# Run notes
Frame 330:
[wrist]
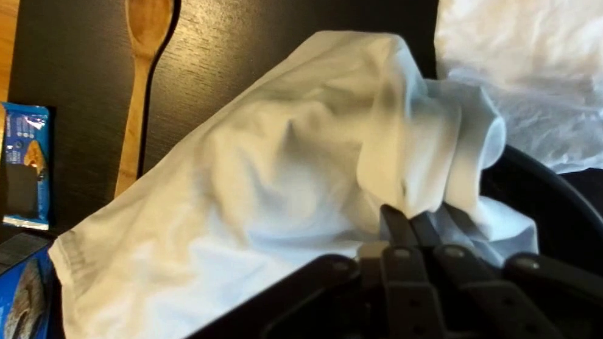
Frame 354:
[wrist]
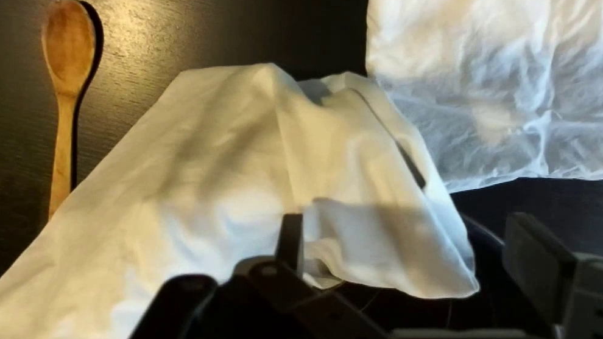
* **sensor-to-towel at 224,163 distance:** 20.7 centimetres
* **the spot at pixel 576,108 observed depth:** 45.2 centimetres
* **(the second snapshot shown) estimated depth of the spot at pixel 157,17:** 43.7 centimetres
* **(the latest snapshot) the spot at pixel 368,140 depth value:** 19.4 centimetres
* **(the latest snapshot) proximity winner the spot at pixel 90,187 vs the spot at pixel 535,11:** The spot at pixel 90,187
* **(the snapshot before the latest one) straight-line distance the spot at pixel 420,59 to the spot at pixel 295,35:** 12.7 centimetres
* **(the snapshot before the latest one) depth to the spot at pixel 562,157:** 42.7 centimetres
